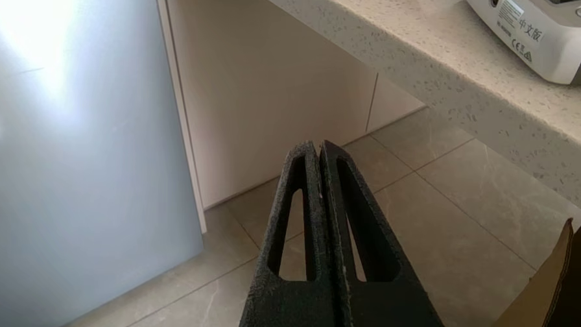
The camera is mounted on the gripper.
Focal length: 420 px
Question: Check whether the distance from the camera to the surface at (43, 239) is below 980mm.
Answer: Yes.

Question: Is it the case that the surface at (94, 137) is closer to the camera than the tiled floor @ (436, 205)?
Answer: Yes.

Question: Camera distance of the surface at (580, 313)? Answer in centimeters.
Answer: 82.3cm.

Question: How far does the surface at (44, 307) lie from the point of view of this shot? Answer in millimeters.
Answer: 884mm.

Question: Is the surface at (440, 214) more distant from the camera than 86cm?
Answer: Yes.

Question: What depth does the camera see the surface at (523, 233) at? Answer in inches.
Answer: 46.2in.

